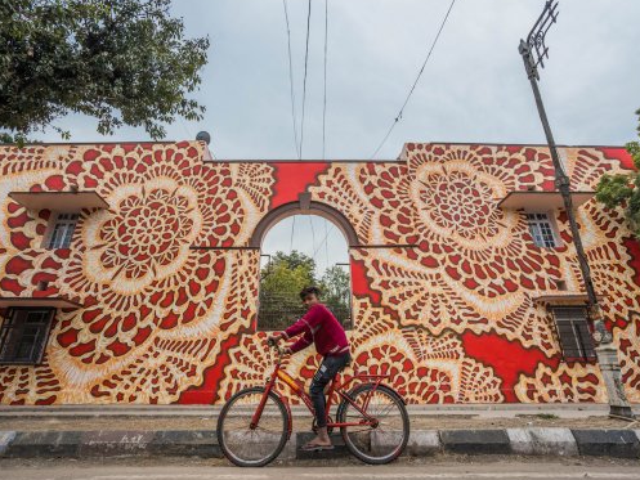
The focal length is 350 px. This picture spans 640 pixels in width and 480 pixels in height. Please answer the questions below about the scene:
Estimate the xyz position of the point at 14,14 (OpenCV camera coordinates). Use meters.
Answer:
(-4.30, -3.18, 4.87)

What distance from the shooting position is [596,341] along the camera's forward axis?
619cm

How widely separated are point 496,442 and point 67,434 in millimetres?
4735

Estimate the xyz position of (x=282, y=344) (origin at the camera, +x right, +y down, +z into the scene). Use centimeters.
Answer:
(-90, 249, 834)

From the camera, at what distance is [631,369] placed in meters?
8.31

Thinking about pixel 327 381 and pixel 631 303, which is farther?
pixel 631 303

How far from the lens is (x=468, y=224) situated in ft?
31.9

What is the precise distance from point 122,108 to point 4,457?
21.1ft

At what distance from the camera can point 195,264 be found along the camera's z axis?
913 centimetres

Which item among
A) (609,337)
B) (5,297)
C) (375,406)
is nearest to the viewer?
(375,406)

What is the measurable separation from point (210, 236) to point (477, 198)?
24.8 feet

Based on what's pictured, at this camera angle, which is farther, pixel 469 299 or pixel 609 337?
pixel 469 299

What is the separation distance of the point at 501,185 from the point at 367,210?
13.2 feet

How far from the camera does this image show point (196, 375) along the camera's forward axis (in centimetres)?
808

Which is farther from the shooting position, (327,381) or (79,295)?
(79,295)

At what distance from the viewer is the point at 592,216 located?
9.75 metres

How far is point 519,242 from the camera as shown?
9499 millimetres

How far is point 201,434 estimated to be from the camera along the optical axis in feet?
12.8

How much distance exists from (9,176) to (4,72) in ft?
18.4

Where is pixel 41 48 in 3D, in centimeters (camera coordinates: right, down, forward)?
(-508, -350, 630)

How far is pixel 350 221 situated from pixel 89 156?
7.87 m

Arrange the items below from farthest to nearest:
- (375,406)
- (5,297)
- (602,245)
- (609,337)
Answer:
(602,245)
(5,297)
(609,337)
(375,406)

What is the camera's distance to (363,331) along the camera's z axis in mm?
8555
